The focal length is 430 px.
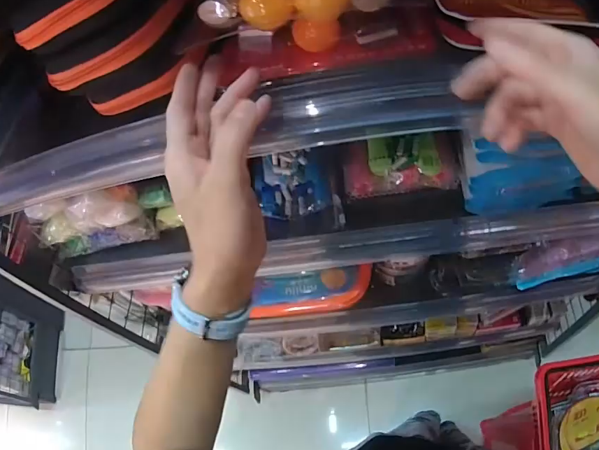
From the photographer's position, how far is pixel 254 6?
0.943 feet

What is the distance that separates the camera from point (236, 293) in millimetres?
287

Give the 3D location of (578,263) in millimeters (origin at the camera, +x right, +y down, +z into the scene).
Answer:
(492, 64, 645)

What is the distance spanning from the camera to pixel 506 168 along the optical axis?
16.79 inches

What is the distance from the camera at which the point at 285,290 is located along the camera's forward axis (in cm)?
70.3

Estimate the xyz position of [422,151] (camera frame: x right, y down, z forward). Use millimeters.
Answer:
(147, -89, 500)

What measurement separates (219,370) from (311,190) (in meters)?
0.308

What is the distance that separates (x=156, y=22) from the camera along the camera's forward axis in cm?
30.2

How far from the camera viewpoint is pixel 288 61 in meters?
0.346

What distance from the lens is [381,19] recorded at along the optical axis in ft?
1.056

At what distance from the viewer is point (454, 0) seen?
0.987 ft

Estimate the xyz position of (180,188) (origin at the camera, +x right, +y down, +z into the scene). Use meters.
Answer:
(-0.075, -0.023, 0.263)

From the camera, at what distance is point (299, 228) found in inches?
21.32

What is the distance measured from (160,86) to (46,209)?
12.11 inches
